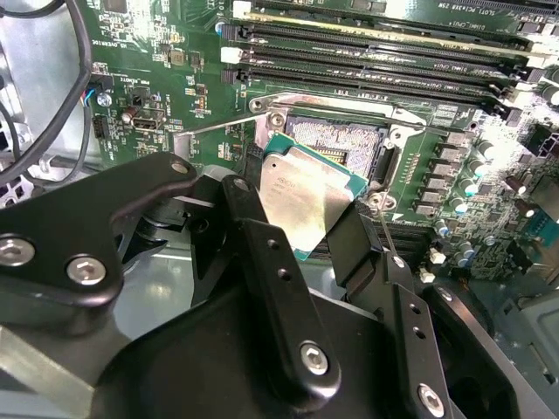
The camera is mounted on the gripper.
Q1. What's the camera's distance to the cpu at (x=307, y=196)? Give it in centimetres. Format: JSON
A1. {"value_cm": 15}

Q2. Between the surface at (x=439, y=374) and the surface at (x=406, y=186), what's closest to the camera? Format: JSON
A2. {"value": "surface at (x=439, y=374)"}

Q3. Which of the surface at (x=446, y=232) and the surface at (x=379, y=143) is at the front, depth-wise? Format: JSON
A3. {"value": "surface at (x=379, y=143)"}

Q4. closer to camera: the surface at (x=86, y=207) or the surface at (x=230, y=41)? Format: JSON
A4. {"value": "surface at (x=86, y=207)"}

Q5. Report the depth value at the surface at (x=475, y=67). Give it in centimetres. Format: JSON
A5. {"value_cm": 18}

